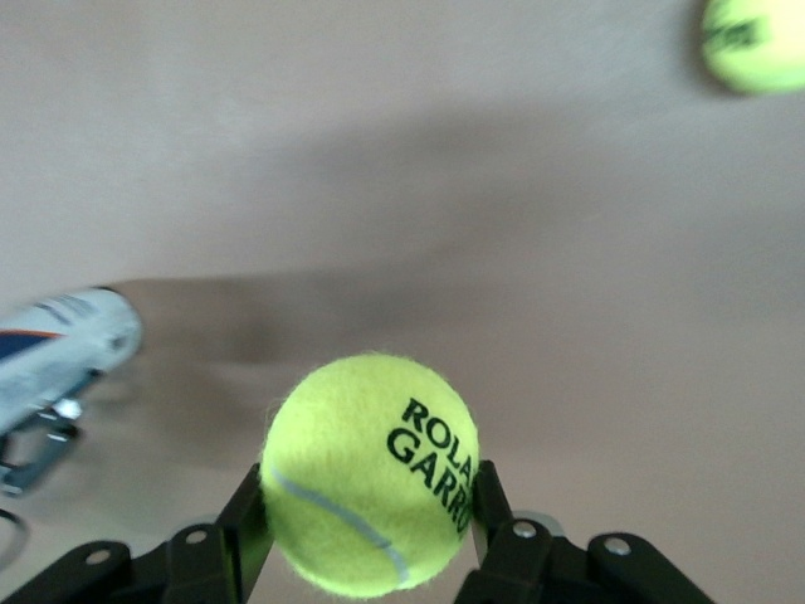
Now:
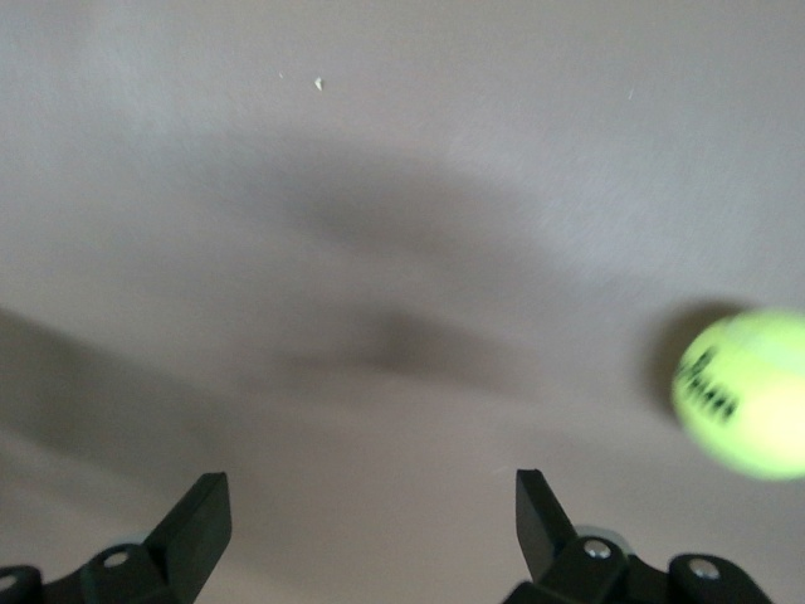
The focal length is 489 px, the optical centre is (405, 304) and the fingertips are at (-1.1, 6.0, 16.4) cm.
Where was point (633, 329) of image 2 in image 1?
[654, 23]
